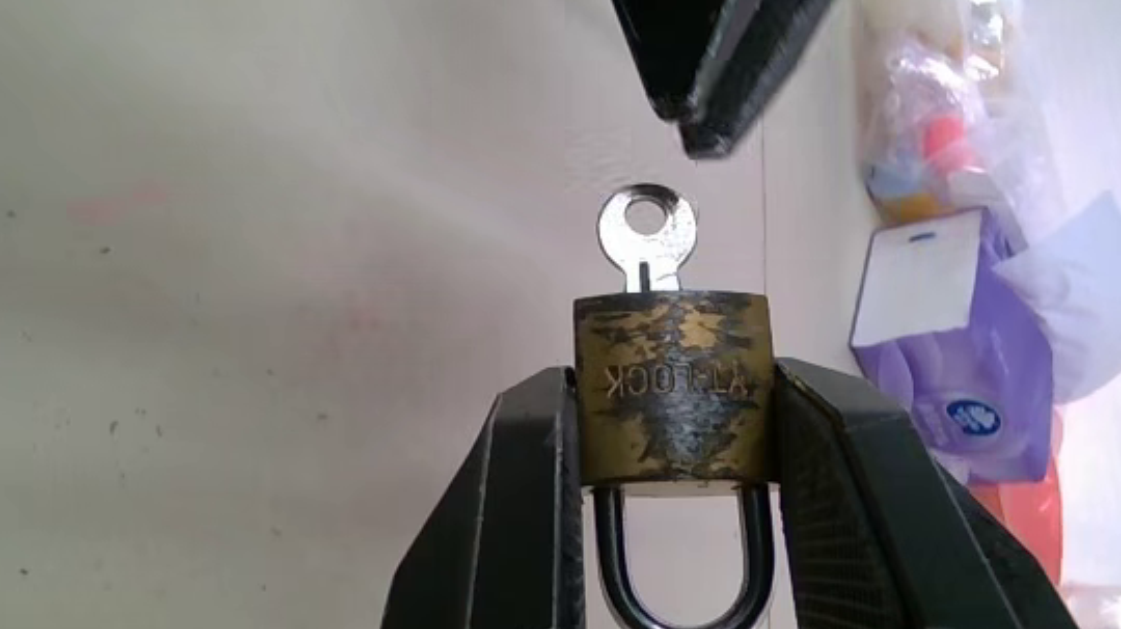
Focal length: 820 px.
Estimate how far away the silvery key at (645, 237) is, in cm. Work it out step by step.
True size ≈ 1.2 cm
Edge pixels: (598, 237), (696, 237)
Apparent size = 696 − 598 = 98 px
Depth = focal length × true size ÷ apparent size = 820 × 1.2 ÷ 98 = 10.0 cm
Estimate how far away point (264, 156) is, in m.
0.163
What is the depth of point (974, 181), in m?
0.381
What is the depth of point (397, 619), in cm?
6.2
